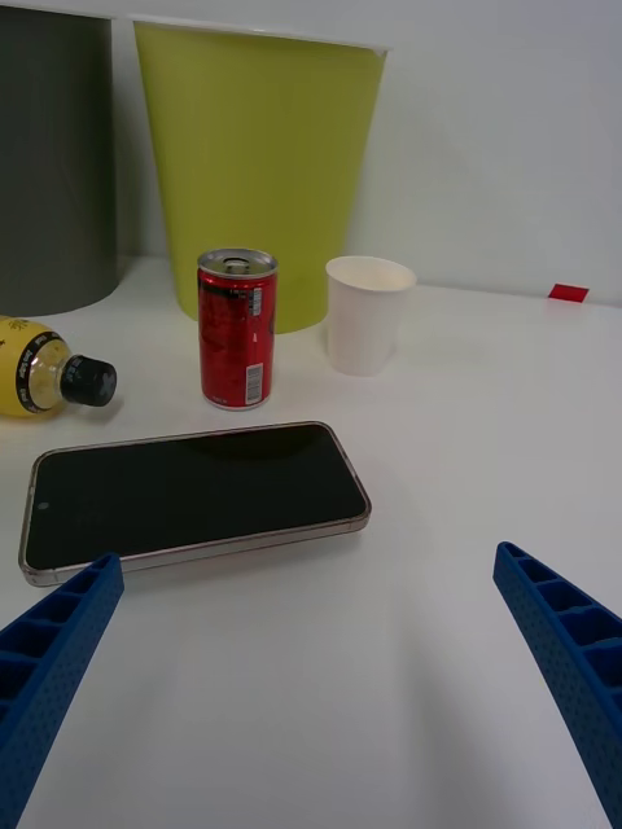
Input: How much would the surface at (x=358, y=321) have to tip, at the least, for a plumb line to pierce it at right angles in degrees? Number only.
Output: 79
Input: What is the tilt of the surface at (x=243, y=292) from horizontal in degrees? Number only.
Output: 89
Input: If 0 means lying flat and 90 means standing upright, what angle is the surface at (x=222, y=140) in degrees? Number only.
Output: 80
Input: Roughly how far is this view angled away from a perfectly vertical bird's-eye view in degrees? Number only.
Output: 54
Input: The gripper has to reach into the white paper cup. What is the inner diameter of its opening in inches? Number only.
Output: 2.5
